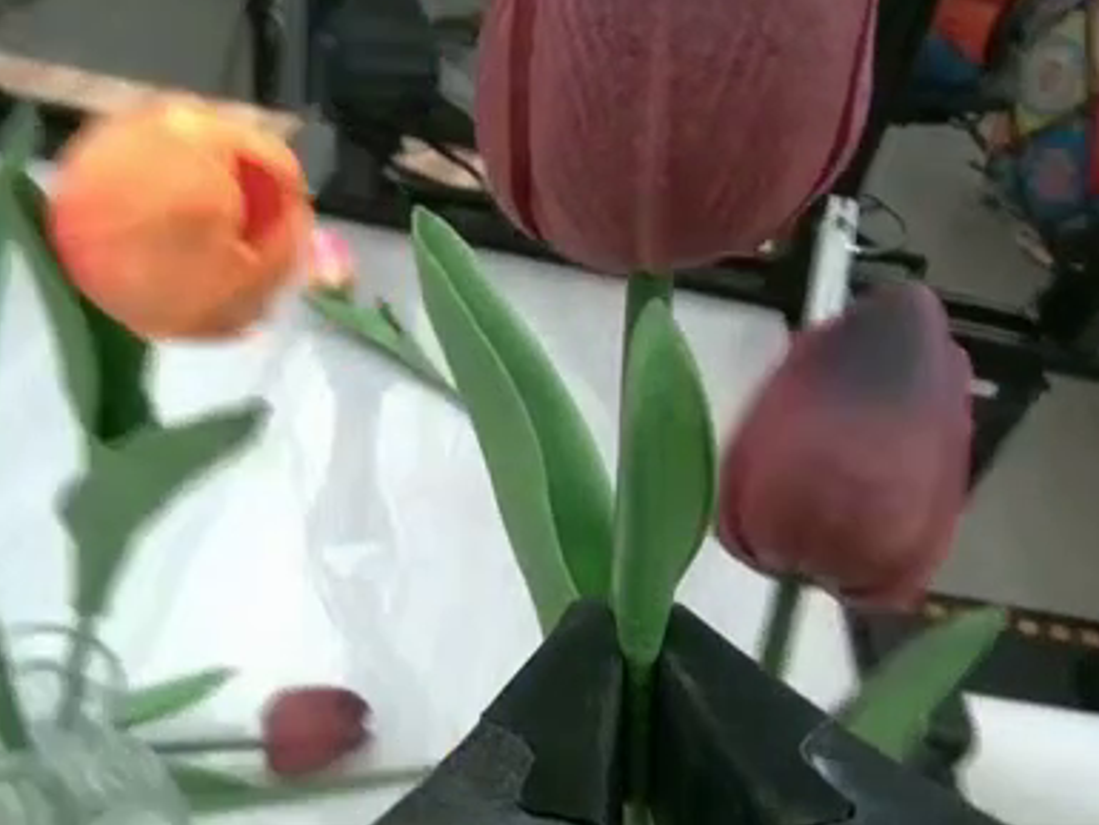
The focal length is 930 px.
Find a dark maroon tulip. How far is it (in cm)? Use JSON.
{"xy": [672, 75], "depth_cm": 8.4}
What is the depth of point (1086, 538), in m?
2.051
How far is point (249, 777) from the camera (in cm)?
39.0
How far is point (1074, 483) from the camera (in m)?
2.212
